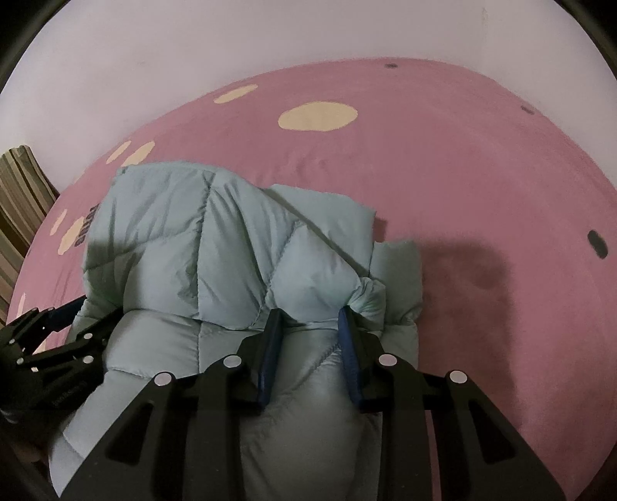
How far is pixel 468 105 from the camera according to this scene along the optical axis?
262mm

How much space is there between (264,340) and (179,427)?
0.163 feet

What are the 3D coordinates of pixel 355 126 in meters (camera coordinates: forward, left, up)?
(0.233, -0.048, 0.149)

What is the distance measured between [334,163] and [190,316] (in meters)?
0.167

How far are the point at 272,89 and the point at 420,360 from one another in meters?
0.516

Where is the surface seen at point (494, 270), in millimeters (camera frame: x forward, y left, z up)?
(117, -116, -8)

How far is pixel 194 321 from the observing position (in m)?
0.122

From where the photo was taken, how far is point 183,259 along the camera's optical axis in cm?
12.1

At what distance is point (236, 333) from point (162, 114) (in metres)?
0.800

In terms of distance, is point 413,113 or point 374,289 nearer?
point 374,289

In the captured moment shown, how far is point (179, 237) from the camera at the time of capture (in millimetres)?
126

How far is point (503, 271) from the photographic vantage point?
0.377 feet

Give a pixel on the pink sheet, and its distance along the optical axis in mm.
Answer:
(481,192), 152 mm

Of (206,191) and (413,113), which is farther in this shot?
(413,113)

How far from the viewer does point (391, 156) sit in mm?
192

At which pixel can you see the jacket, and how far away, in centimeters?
(216, 239), 11.9 centimeters

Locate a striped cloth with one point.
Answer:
(19, 192)

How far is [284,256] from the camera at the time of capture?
12.0cm

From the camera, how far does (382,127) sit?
8.89 inches

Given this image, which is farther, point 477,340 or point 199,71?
point 199,71
